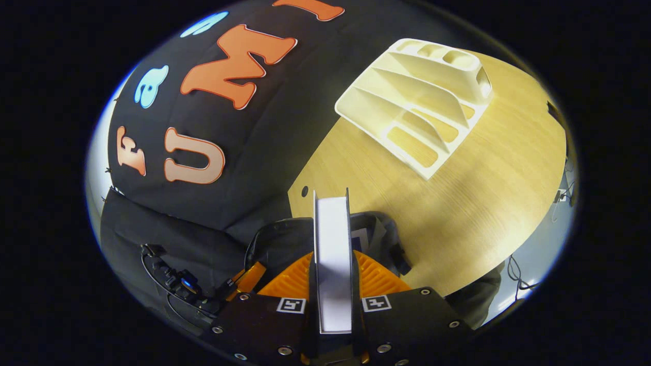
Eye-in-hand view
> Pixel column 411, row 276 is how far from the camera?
276 mm
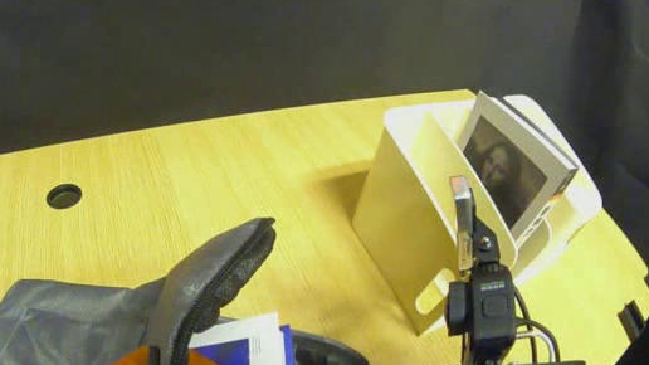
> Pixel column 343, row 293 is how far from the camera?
516 mm
